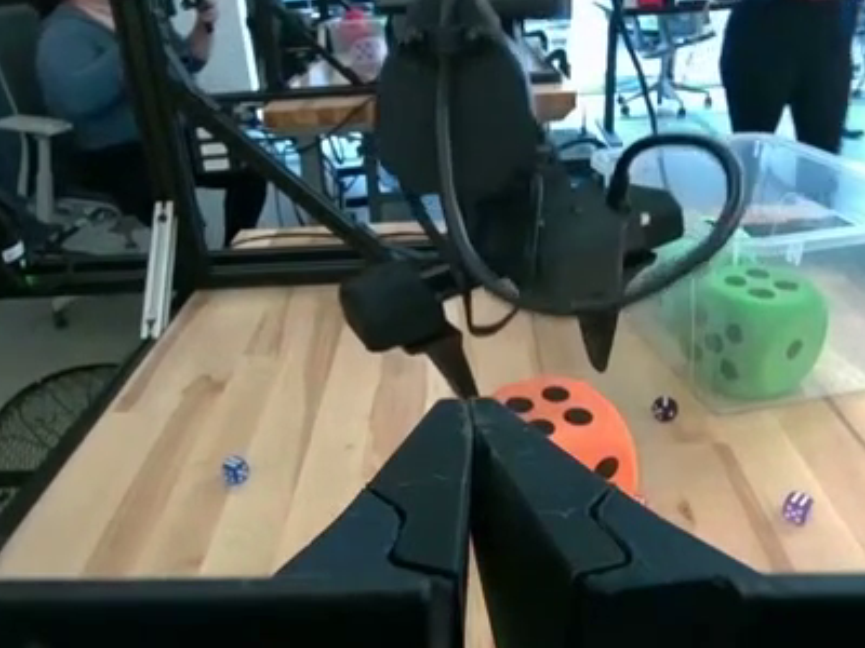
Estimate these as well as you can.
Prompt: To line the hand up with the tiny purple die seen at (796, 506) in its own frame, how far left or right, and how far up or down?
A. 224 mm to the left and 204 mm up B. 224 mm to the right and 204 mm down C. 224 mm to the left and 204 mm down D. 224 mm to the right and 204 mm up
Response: B.

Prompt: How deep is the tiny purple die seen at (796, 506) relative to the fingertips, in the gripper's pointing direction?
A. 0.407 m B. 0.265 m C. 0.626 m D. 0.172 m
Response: B.

